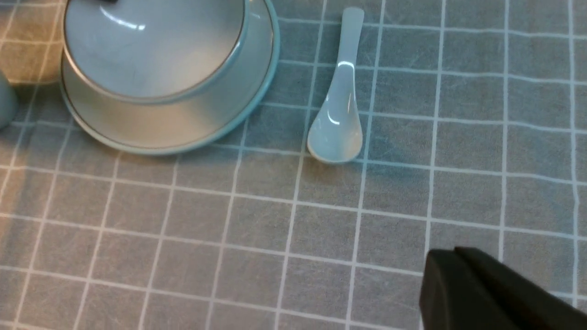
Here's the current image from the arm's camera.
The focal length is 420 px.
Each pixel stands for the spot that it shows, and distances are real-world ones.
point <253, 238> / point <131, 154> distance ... 122 mm
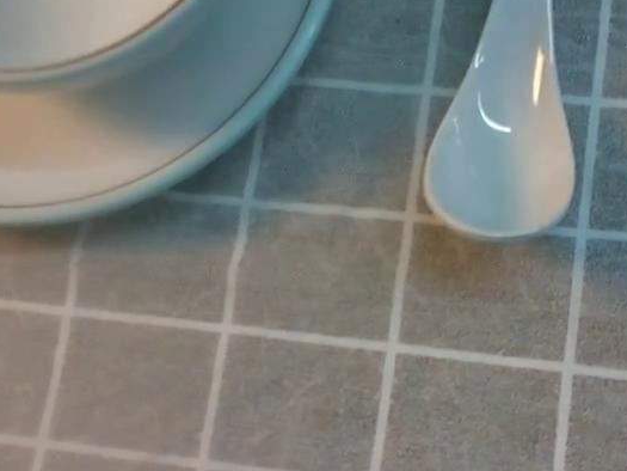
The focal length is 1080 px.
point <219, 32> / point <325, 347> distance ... 95 mm
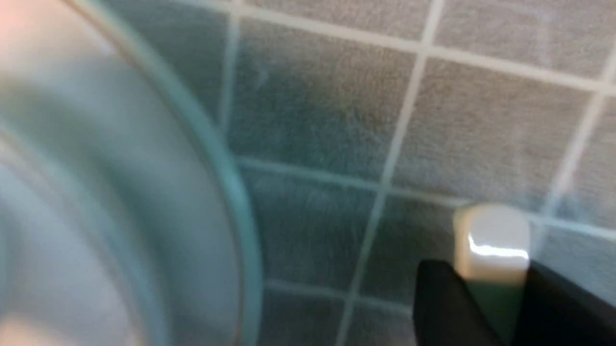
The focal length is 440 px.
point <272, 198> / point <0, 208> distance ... 77 mm
